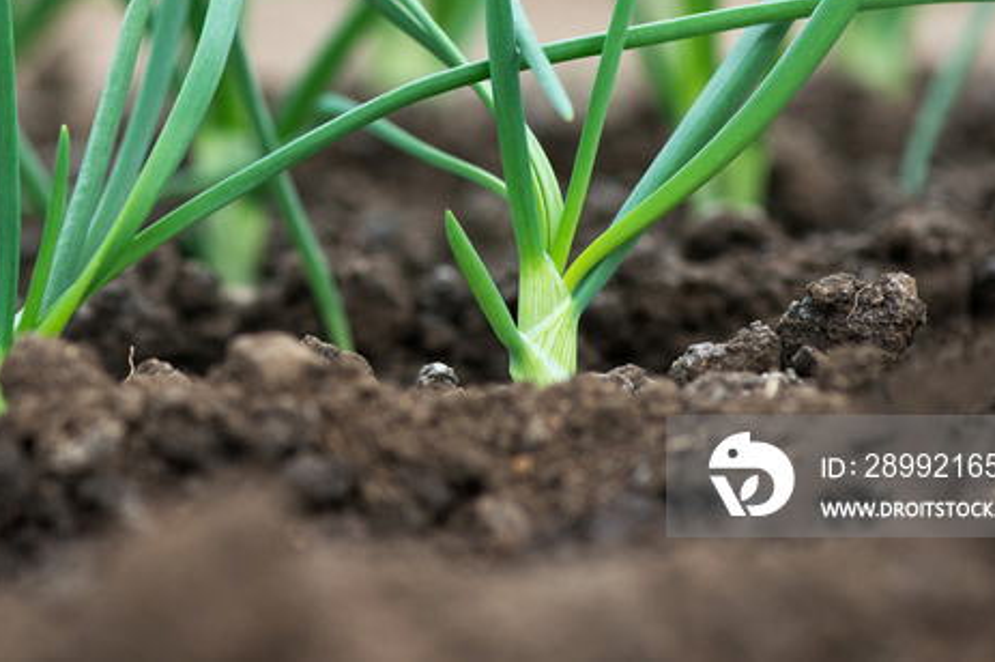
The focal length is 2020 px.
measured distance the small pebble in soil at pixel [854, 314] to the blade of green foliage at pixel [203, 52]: 13.2 cm
